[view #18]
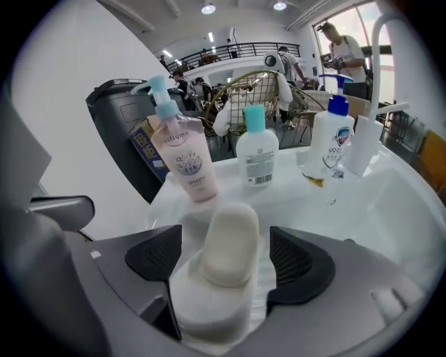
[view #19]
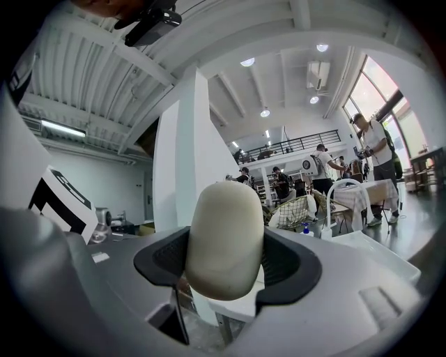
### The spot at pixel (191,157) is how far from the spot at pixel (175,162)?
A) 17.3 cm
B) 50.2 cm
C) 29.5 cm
A)

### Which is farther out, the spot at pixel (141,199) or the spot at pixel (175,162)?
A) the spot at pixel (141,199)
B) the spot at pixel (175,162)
A)

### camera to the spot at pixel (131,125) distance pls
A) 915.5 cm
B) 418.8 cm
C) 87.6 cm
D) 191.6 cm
D)

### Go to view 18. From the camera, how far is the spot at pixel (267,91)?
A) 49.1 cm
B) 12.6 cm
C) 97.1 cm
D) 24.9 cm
A)

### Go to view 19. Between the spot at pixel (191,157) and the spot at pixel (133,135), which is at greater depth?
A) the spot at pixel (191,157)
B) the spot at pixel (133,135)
B)

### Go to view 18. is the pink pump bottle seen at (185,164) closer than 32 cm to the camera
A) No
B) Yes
B)

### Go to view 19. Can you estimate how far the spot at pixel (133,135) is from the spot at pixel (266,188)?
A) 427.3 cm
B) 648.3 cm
B)

